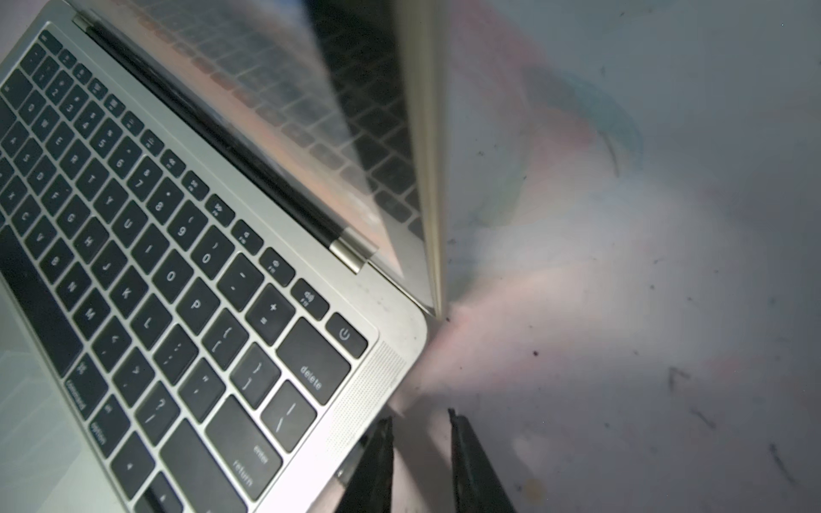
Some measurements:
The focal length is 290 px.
**Question:** Along the gripper's forward direction, how far do the fingertips have left to the silver laptop, in cm? Tell me briefly.
**Answer:** It's 4.5 centimeters.

**Question:** Estimate the left/right move needed to align the gripper with the silver laptop. Report lengths in cm. Tell me briefly.
**Answer:** About 8.2 centimeters left, I think.

**Question:** Is the silver laptop higher or lower than the gripper's aim point in the wrist camera, and by what distance, in cm? Tell me briefly.
**Answer:** It's 3.6 centimeters up.

